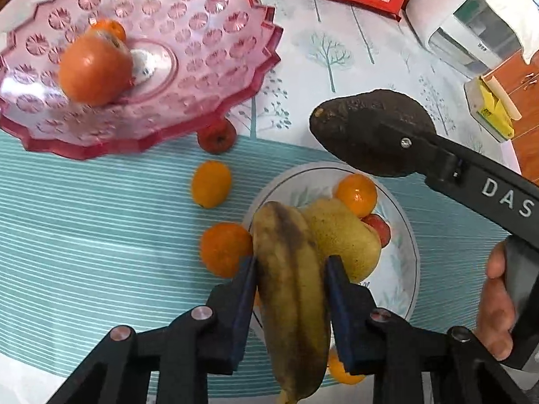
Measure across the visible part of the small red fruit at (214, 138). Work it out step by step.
Actual size ~ 3.3 cm
Edges: (200, 147), (235, 128)
Apparent size = sqrt((235 - 200)**2 + (147 - 128)**2) = 40 px
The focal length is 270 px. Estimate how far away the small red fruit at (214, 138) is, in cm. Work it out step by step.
Depth = focal length * actual size / apparent size = 270 * 3.3 / 40 = 22.3 cm
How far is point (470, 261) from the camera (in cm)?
32.0
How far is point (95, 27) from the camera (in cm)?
18.1
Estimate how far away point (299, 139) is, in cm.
27.3
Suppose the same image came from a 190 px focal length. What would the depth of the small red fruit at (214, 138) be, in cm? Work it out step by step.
Depth = focal length * actual size / apparent size = 190 * 3.3 / 40 = 15.7 cm
